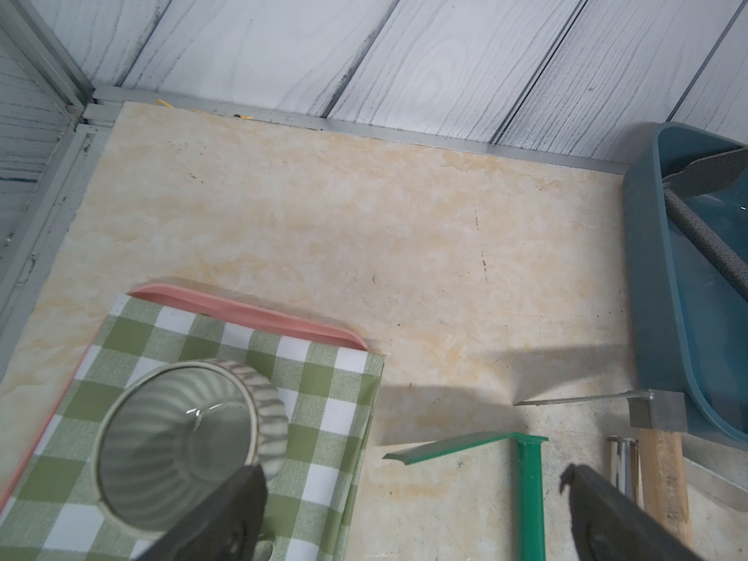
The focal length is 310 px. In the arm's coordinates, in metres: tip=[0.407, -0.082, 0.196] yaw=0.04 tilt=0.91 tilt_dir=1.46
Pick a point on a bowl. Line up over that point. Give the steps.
Bowl: pixel (197, 421)
Spot straight below the gripper: (364, 458)
Offset right in the picture ≈ -0.129 m
Offset up in the picture ≈ 0.025 m
Picture right, in the arm's axes = (cos(yaw), sin(yaw)) = (cos(0.04), sin(0.04)) = (0.999, 0.040)
Picture up, in the arm's axes = (-sin(yaw), cos(yaw)) = (-0.040, 0.999)
Move = offset right × picture right + offset up × picture up = -0.129 × (0.999, 0.040) + 0.025 × (-0.040, 0.999) = (-0.130, 0.020) m
New position = tip + move = (0.407, -0.082) + (-0.130, 0.020) = (0.277, -0.062) m
Length of the move = √((-0.130)² + 0.020²) = 0.132 m
Lined up already (within 0.02 m)? 0.132 ≥ 0.02, so no
